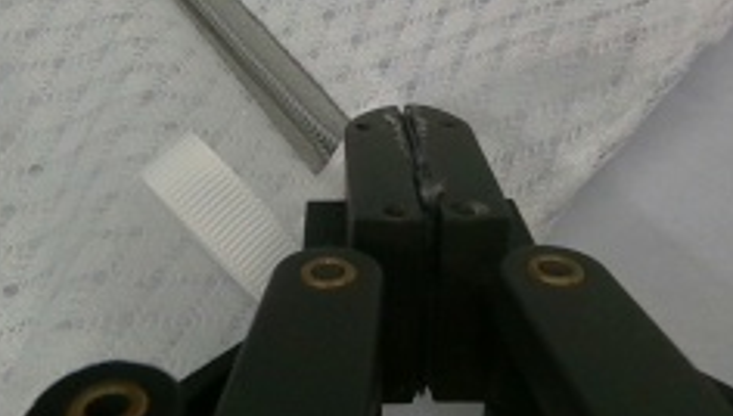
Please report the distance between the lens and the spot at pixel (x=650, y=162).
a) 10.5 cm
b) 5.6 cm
a)
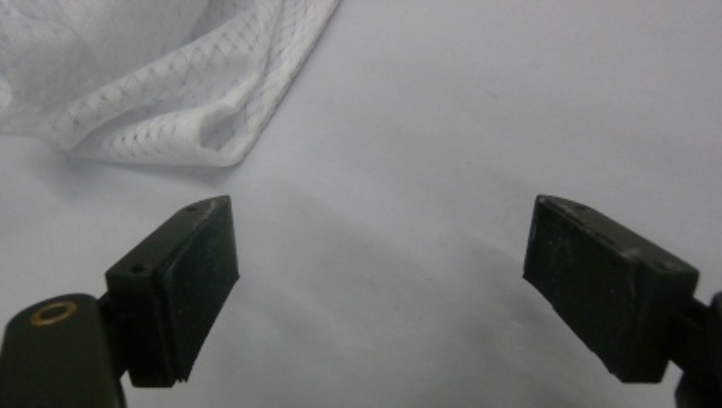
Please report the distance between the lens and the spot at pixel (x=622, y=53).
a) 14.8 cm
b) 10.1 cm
a)
